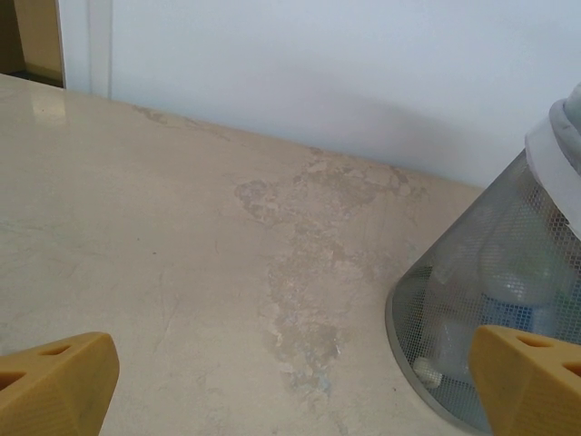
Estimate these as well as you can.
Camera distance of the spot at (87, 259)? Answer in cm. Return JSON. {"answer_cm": 35.7}
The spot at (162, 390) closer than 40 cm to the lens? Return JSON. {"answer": true}
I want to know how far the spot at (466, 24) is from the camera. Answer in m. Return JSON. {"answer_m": 0.516}
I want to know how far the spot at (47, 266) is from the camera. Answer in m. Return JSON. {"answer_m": 0.338}
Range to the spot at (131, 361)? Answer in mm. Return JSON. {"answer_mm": 312}
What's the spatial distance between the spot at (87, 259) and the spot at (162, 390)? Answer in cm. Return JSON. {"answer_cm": 15.2}
